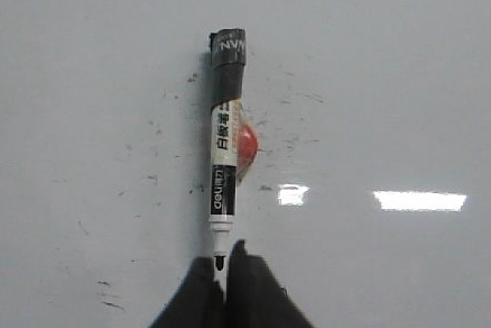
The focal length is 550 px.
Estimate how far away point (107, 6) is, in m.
0.353
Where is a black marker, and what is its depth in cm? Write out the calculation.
Location: (228, 41)
Edges: (227, 29), (227, 254)
Size in the image = 254 − 29 = 225 px
Actual size ≈ 13.3 cm
Distance from the camera = focal length × actual size ÷ size in the image = 550 × 13.3 ÷ 225 = 32.5 cm
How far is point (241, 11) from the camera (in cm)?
35.0
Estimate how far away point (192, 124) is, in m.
0.341
